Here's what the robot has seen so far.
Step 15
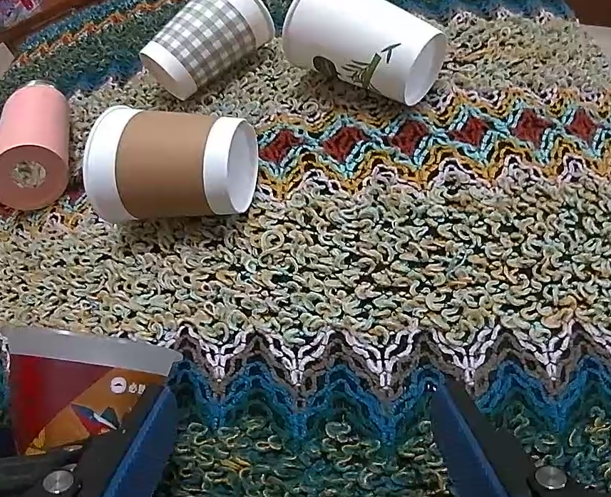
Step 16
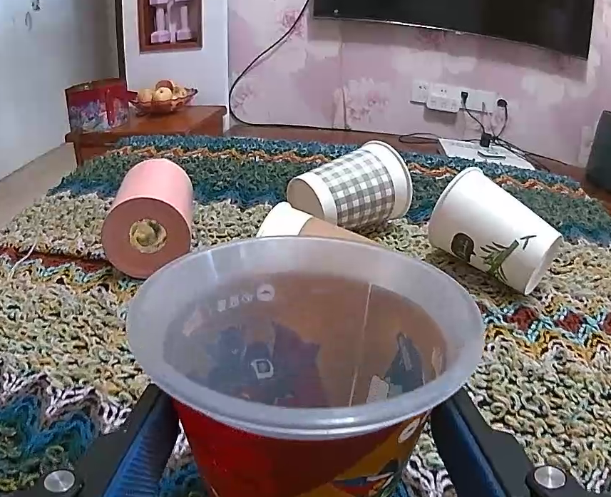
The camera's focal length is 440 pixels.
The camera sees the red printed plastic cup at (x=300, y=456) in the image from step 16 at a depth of 8.2 cm.
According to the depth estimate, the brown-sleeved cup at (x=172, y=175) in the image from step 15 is 21.5 cm from the camera.
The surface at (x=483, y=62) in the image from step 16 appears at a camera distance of 149.9 cm.
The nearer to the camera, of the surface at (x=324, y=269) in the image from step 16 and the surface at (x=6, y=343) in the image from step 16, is the surface at (x=324, y=269) in the image from step 16.
